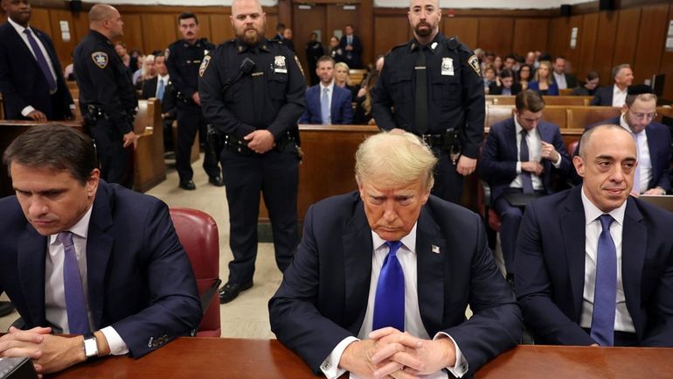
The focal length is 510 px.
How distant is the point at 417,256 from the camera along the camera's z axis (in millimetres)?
1438

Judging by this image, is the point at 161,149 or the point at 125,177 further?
the point at 161,149

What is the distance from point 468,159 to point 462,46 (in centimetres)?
68

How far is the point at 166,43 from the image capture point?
43.3 feet

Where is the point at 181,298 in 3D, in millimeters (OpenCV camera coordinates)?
(-451, 318, 1489)

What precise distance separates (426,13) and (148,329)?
7.66 ft

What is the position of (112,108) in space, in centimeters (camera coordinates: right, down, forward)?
(-166, -60, 380)

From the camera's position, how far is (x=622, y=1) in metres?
9.78

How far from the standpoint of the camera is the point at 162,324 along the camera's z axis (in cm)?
138

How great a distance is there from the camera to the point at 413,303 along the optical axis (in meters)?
1.46

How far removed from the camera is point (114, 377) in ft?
3.84

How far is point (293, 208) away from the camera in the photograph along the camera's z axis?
10.5 ft

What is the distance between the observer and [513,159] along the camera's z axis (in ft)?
11.2

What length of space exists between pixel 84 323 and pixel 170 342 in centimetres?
38

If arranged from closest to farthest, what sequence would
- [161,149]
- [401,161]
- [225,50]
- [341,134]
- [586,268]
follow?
[401,161], [586,268], [225,50], [341,134], [161,149]

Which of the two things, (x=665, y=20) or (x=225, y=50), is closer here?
(x=225, y=50)

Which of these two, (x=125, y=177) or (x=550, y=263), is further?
(x=125, y=177)

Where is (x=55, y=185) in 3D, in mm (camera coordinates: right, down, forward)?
(-727, -11, 1325)

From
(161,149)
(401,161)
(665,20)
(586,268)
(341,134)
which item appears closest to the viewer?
(401,161)

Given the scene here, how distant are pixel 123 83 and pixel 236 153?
5.15 ft

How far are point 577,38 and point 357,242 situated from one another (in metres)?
12.0

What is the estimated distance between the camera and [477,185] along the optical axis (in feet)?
13.5

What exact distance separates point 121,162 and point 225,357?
3234mm
